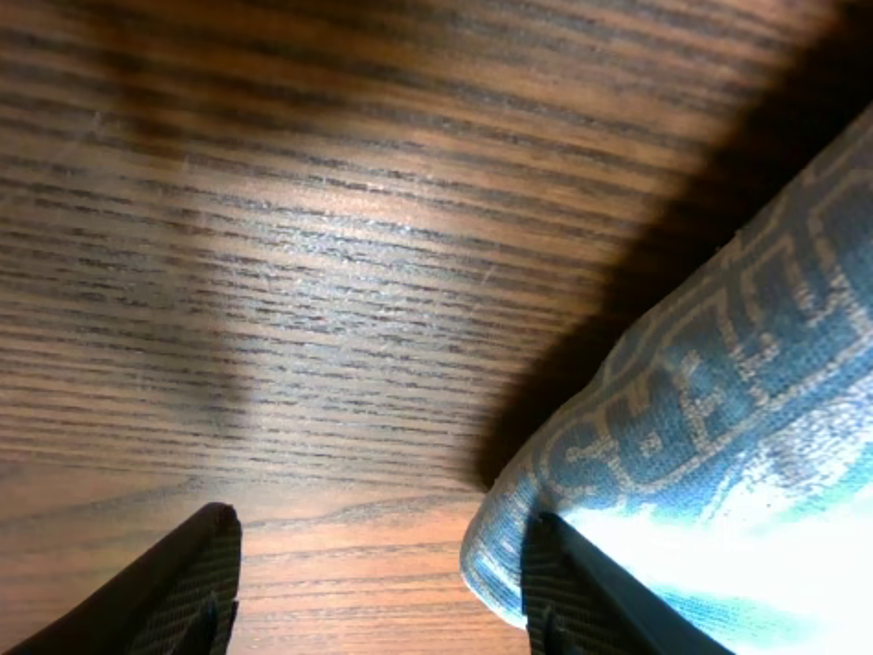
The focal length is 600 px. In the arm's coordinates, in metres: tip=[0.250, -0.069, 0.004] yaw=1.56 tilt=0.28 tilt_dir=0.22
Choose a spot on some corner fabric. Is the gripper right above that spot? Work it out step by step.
Corner fabric: pixel (754, 459)
Where the gripper would land: (375, 451)
Offset right in the picture ≈ 0.052 m
Offset up in the picture ≈ 0.021 m
Picture right, in the arm's axes = (cos(yaw), sin(yaw)) = (cos(1.56), sin(1.56)) = (0.011, 1.000)
Picture up, in the arm's axes = (-sin(yaw), cos(yaw)) = (-1.000, 0.011)
Move = offset right × picture right + offset up × picture up = 0.052 × (0.011, 1.000) + 0.021 × (-1.000, 0.011) = (-0.020, 0.052) m
New position = tip + move = (0.250, -0.069) + (-0.020, 0.052) = (0.230, -0.017) m
Distance to move = √((-0.020)² + 0.052²) = 0.056 m
Lined up (within 0.02 m)? 0.056 ≥ 0.02, so no
